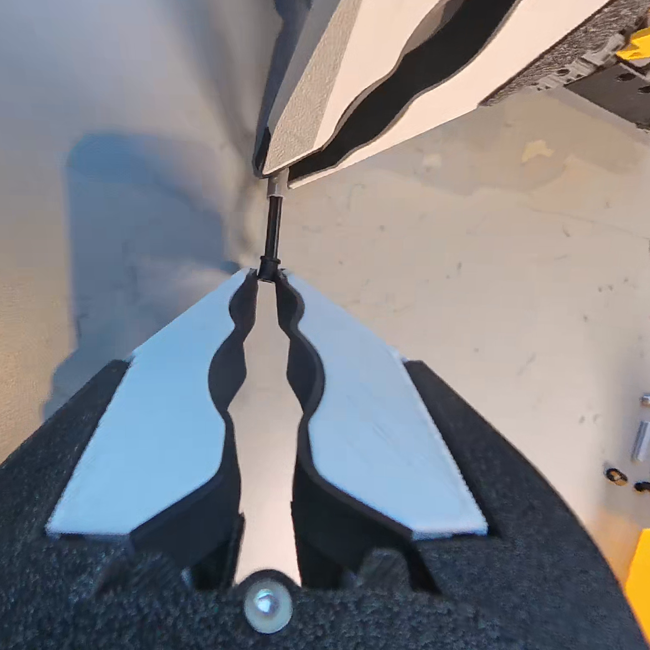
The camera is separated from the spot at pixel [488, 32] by 4.7 inches.
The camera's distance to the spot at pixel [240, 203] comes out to 6.0 inches.
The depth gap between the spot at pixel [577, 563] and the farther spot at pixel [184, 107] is 3.0 inches.
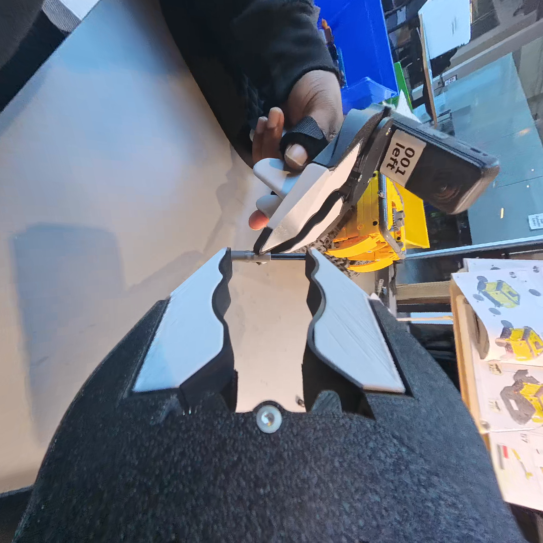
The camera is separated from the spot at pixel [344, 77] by 19.9 inches.
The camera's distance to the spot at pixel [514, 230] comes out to 131.6 inches.
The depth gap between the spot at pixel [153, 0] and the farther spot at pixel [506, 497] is 4.9 inches.
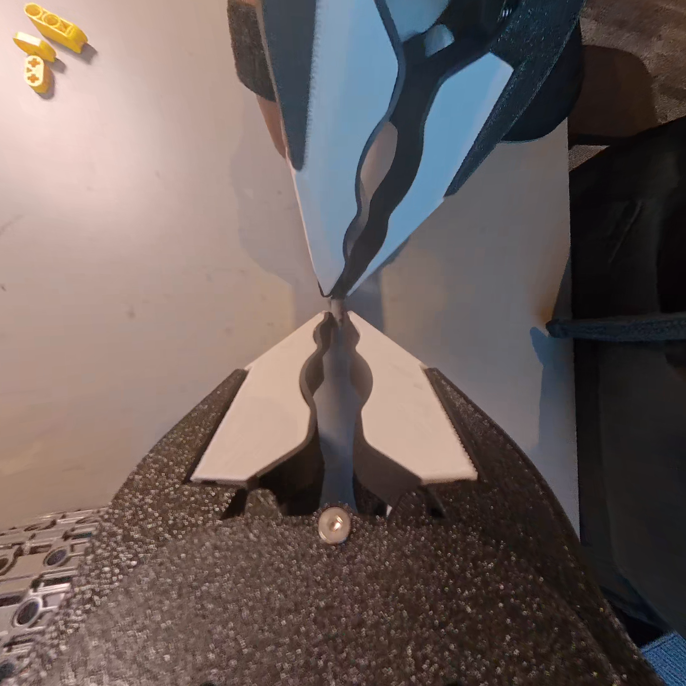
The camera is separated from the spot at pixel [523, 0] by 3.1 inches.
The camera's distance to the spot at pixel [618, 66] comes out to 11.6 inches.
